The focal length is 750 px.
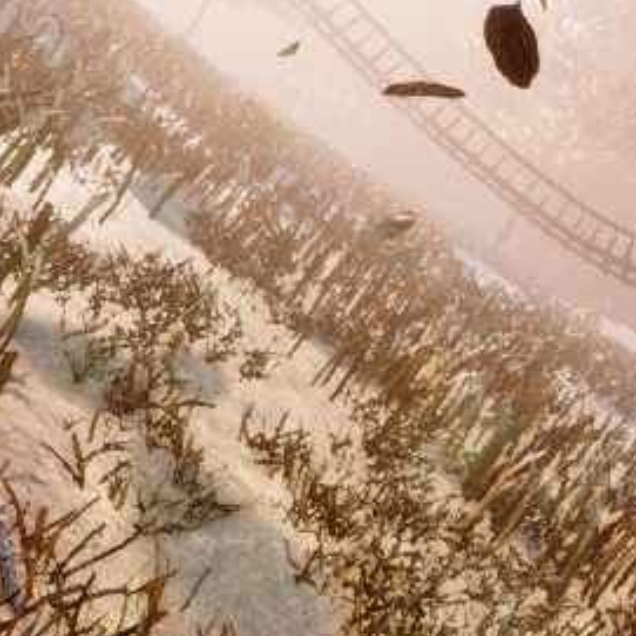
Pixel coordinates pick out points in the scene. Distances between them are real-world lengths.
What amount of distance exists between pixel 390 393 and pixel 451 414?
1044mm

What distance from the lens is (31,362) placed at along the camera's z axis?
5.76 meters

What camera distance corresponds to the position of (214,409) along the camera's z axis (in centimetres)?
702

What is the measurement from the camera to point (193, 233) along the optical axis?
35.1 feet

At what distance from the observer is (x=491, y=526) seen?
28.5ft

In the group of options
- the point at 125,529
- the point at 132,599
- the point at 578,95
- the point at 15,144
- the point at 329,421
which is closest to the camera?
the point at 132,599

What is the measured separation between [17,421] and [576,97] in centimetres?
4337

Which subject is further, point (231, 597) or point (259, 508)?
point (259, 508)

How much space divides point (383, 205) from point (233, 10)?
48063mm

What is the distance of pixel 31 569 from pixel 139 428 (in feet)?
5.98

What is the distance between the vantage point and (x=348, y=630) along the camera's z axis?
5.03 meters

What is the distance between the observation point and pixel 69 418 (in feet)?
18.0

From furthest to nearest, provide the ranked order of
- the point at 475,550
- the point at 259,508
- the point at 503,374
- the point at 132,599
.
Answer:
the point at 503,374 → the point at 475,550 → the point at 259,508 → the point at 132,599

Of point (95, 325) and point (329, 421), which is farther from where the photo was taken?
point (329, 421)

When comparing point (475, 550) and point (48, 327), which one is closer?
point (48, 327)

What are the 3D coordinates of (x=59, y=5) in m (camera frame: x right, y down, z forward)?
(-6.33, -7.90, 18.74)

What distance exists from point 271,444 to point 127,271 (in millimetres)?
2883

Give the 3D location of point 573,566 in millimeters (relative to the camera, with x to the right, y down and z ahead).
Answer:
(2622, 2419, 7793)

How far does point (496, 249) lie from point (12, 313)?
48.2 m

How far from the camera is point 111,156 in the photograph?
457 inches

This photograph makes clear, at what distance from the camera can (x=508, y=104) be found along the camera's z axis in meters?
49.0

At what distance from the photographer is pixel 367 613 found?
5.32 meters

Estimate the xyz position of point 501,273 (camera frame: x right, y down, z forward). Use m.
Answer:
(11.88, -3.06, 47.00)
